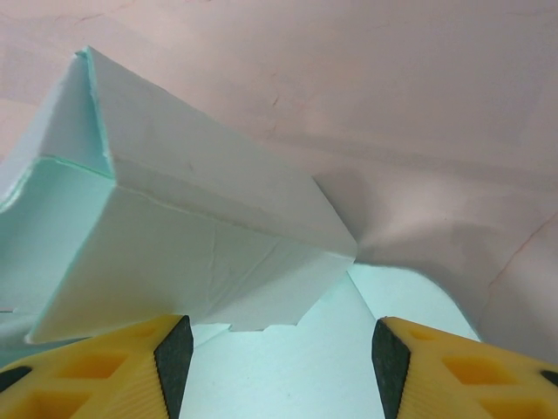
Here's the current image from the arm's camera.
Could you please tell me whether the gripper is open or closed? The gripper is open, with a gap between its two fingers.
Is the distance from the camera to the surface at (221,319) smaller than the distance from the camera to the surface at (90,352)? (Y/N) N.
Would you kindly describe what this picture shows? A pale mint-green folded piece that looks like paper or card stands on a light surface, with two yellow and black gripper fingers at the bottom edge of the view.
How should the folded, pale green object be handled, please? Gently, to avoid crushing or creasing it.
